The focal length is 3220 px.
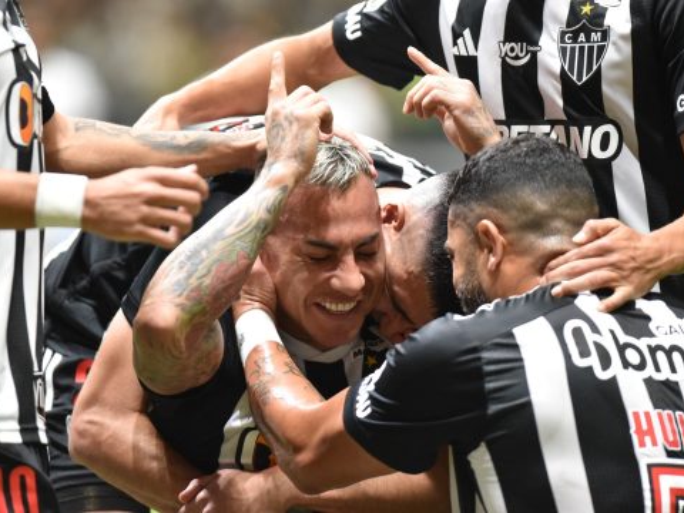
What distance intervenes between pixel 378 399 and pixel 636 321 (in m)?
0.70

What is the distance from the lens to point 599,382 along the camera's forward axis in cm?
775

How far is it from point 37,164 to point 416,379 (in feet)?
3.86

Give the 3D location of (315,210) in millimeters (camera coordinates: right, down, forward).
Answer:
(-75, -132, 9180)

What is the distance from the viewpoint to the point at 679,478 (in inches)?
305

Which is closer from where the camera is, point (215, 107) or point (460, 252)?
point (460, 252)

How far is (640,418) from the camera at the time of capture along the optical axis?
774cm

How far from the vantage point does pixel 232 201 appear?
923cm

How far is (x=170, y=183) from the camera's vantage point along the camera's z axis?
7056 mm

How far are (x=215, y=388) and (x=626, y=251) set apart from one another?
152 centimetres

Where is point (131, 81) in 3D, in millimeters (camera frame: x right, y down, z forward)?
(-2030, -1686, 31052)

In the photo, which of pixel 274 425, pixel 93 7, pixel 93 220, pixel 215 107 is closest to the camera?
pixel 93 220

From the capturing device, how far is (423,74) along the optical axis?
11.0m

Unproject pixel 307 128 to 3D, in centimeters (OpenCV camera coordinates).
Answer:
(-9, -34, 869)

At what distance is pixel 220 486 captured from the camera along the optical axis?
9103 mm

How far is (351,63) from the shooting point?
1155 cm

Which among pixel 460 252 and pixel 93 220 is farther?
pixel 460 252

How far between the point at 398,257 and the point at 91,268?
2122mm

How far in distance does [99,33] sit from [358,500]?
2288 centimetres

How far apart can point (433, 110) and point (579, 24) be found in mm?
606

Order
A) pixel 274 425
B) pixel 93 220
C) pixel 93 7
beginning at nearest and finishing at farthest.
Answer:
1. pixel 93 220
2. pixel 274 425
3. pixel 93 7

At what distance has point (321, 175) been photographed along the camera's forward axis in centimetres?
920
